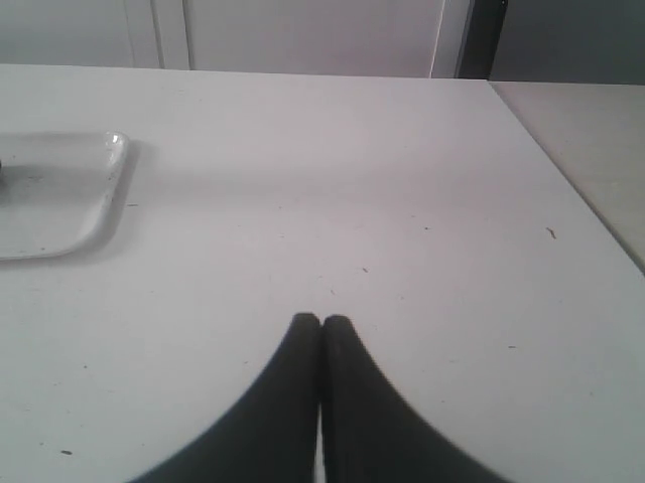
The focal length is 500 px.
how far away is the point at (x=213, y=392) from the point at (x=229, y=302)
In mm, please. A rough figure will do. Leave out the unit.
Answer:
71
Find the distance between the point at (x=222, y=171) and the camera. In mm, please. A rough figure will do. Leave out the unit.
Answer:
478
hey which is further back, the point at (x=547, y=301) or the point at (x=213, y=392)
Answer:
point at (x=547, y=301)
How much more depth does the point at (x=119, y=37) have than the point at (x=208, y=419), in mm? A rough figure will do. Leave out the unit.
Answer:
810
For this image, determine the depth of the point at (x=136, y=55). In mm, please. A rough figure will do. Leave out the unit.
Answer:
1107
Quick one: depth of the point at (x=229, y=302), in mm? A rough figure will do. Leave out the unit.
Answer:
342
